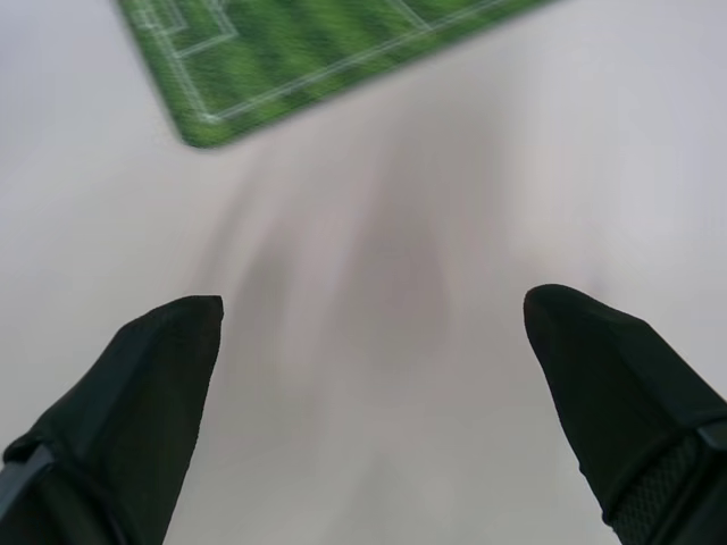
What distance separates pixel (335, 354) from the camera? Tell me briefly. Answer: Roughly 13.5 centimeters.
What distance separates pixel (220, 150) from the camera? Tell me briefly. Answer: Roughly 18.1 centimeters.
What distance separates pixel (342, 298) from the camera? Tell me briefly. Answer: Roughly 14.4 centimeters.
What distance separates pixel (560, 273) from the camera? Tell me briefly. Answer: Roughly 13.8 centimeters.
